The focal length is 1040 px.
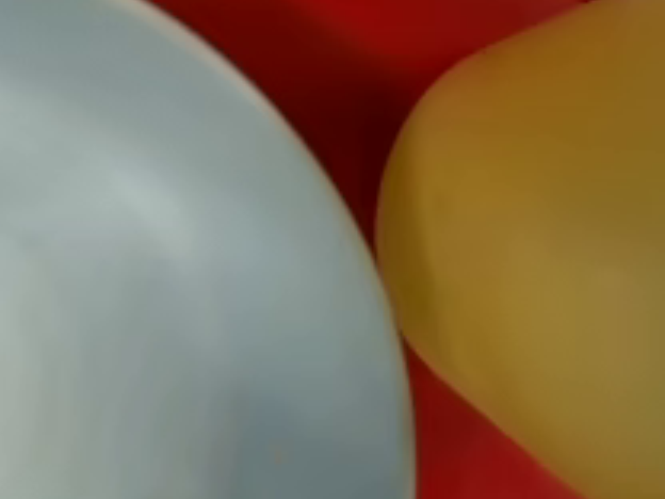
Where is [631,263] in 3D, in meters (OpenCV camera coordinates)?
(0.025, 0.001, 0.088)

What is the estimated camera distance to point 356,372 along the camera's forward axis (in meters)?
0.119

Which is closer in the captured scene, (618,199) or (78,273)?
(618,199)

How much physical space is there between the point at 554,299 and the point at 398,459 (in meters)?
0.027

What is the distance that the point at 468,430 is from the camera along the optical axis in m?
0.172

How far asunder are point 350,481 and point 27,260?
5.6cm

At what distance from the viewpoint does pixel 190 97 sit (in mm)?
114

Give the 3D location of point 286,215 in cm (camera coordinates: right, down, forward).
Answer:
(-0.5, -0.4, 11.9)

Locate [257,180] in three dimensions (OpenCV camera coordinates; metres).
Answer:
(-0.009, -0.008, 0.118)

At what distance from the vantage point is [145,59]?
0.112 meters

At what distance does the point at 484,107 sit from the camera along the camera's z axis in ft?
0.421

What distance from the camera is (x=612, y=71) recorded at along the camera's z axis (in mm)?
100

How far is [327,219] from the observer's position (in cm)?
11.1

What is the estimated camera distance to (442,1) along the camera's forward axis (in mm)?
159

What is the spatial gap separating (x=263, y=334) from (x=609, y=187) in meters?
0.056

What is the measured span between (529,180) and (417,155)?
0.036m

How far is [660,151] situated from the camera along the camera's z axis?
0.086 m

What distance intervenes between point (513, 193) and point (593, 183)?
16mm
